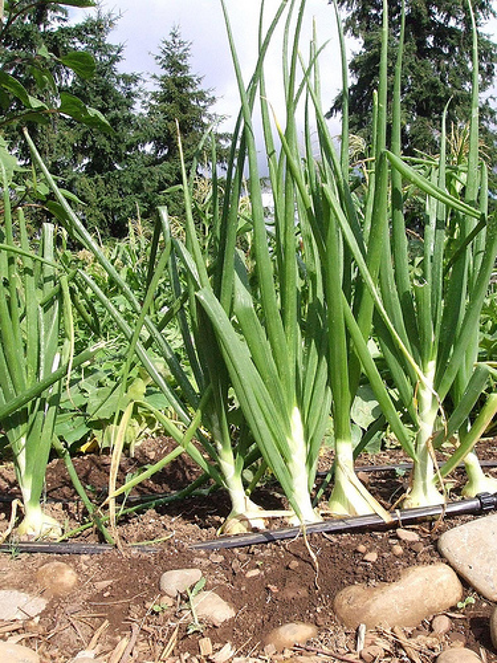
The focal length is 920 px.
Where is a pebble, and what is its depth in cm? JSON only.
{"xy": [400, 598], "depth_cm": 96.4}
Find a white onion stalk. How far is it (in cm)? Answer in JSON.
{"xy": [424, 447], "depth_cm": 110.3}
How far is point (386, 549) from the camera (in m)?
1.032
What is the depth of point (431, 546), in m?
1.034
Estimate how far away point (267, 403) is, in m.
1.049
